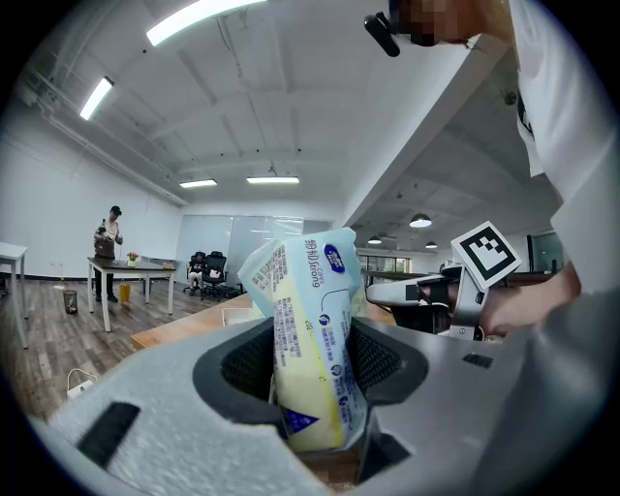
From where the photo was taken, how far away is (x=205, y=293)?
10.904ft

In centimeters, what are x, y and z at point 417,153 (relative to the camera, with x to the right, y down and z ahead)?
(107.2, -94.1, 112.1)

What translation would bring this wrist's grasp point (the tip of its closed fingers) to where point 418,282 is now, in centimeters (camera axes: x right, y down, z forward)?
(11.8, -1.3, 3.5)

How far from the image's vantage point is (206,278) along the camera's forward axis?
310.2cm

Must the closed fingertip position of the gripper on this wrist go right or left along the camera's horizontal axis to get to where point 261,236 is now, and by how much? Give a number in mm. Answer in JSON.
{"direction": "left", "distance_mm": 1452}

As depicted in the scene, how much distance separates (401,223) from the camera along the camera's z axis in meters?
5.74

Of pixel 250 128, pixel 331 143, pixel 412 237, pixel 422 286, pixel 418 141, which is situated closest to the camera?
pixel 422 286

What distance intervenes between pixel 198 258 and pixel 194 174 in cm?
271.1

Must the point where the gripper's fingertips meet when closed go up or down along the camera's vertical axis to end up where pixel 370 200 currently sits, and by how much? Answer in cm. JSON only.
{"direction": "up", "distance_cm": 85.7}

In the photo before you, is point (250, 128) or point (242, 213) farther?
point (242, 213)

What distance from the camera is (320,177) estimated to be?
13.461 feet

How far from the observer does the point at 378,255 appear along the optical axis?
20.192 ft

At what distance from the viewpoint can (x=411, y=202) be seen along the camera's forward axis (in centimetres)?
432.9

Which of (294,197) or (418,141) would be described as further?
(294,197)

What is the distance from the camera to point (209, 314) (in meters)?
0.57

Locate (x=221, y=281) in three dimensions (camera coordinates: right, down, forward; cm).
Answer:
(-216.3, 83.6, 322.0)

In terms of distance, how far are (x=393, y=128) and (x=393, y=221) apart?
17.069ft

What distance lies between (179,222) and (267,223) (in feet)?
10.92

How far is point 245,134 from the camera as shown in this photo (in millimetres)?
2701

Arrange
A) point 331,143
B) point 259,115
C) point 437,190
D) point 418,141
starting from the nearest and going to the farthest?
point 418,141 < point 259,115 < point 331,143 < point 437,190

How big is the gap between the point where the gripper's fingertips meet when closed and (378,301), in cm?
10.1

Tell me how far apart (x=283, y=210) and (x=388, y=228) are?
4720mm

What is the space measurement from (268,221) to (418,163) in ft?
14.11

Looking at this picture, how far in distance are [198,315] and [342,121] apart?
3526mm

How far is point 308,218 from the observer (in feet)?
14.23

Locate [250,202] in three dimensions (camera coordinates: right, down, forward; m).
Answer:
(-1.893, -1.418, 4.375)

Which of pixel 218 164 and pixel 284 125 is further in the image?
pixel 218 164
